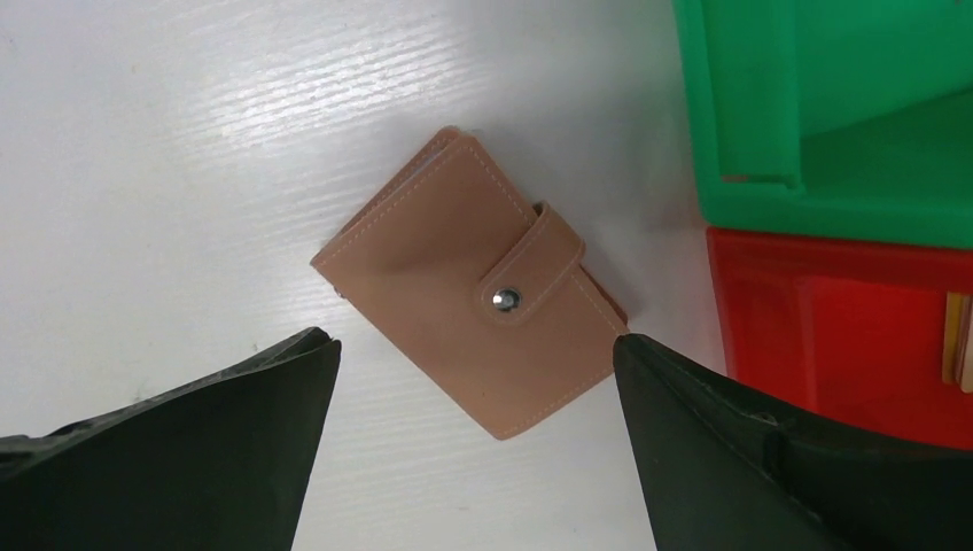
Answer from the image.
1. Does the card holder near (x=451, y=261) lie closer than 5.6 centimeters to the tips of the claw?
Yes
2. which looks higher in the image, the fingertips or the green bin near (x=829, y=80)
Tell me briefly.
In the image, the green bin near (x=829, y=80) appears higher than the fingertips.
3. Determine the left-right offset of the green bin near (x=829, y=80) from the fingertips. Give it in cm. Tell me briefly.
For the green bin: 11.7 centimeters to the right.
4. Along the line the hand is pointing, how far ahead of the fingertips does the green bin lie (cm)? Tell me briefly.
Something like 7.2 centimeters.
